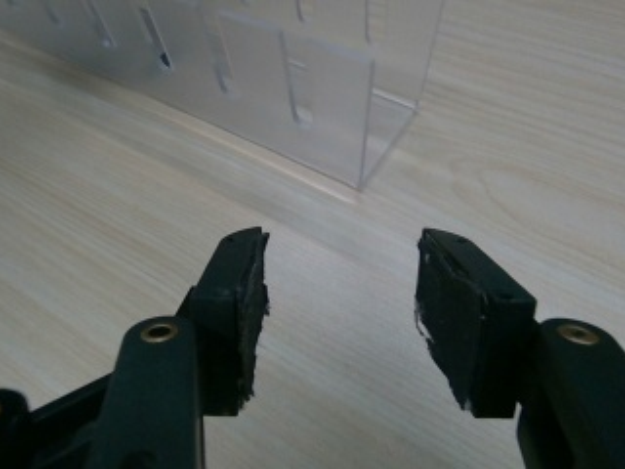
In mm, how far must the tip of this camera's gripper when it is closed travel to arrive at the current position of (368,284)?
63

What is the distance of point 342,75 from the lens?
5.81 inches

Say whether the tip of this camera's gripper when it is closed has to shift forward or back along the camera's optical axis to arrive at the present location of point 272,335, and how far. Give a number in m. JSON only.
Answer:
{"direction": "forward", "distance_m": 0.048}

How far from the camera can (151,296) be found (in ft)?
0.557

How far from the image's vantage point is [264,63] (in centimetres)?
16.3

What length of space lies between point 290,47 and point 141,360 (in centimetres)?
12.5

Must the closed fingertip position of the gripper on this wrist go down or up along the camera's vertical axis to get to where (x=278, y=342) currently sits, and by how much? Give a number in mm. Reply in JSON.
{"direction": "down", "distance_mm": 34}

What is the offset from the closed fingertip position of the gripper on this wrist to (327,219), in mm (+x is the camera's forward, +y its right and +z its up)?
(76, 0, 13)

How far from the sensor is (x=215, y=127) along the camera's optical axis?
22.1 centimetres

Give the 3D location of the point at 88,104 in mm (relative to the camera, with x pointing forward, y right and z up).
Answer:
(231, -124, 72)

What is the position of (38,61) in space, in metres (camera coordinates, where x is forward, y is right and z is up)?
(0.253, -0.167, 0.105)

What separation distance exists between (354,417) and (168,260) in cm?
9.7

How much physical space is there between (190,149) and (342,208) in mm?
83

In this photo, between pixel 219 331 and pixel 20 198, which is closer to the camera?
pixel 219 331

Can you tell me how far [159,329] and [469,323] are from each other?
2.13 inches

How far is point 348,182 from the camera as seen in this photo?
197mm

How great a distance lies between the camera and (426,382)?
152mm

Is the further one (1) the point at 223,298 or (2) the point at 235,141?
(2) the point at 235,141

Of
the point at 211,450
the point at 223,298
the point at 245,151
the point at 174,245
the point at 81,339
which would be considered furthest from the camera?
the point at 245,151

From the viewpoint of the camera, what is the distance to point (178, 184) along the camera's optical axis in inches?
7.88

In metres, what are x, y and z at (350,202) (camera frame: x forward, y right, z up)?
(0.194, 0.017, 0.015)

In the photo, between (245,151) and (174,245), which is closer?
(174,245)

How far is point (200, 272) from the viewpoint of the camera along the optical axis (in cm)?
17.5

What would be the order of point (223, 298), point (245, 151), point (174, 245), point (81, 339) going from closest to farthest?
point (223, 298) < point (81, 339) < point (174, 245) < point (245, 151)

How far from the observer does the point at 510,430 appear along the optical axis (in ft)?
0.469

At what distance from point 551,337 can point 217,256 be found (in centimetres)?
6.2

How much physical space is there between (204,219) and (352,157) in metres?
0.071
